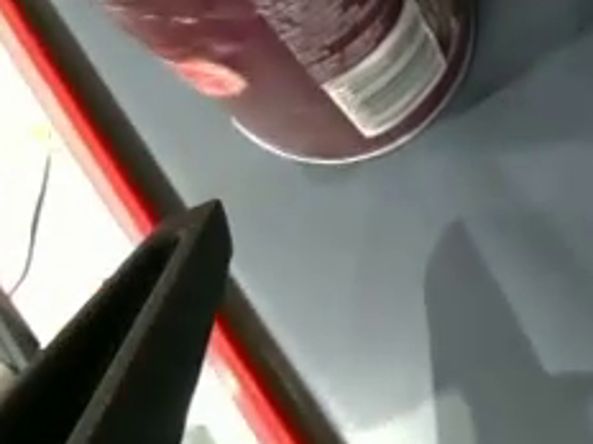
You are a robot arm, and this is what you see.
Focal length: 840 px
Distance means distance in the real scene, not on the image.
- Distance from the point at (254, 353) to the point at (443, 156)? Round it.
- 3 inches
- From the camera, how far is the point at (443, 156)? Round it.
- 8 inches
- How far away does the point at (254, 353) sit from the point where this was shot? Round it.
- 9 inches
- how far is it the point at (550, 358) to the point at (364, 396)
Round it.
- 2 inches
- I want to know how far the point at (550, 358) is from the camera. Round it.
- 8 inches
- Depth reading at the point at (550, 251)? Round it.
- 8 inches
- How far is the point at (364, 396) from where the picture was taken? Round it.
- 8 inches
